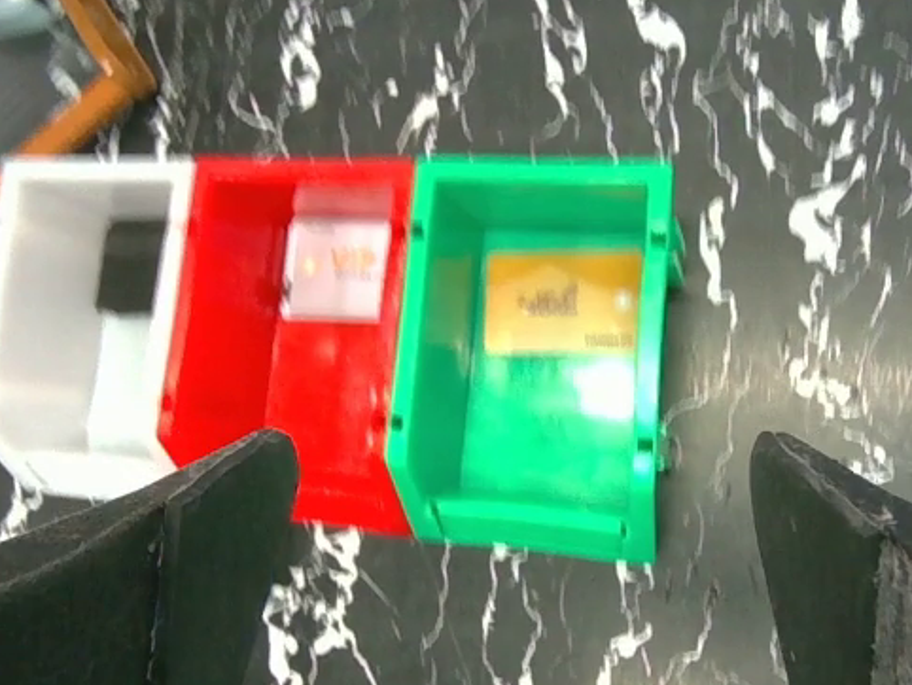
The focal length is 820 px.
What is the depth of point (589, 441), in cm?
42.4
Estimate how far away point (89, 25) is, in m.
0.485
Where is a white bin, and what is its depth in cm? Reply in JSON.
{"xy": [65, 362], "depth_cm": 47.8}
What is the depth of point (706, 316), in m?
0.423
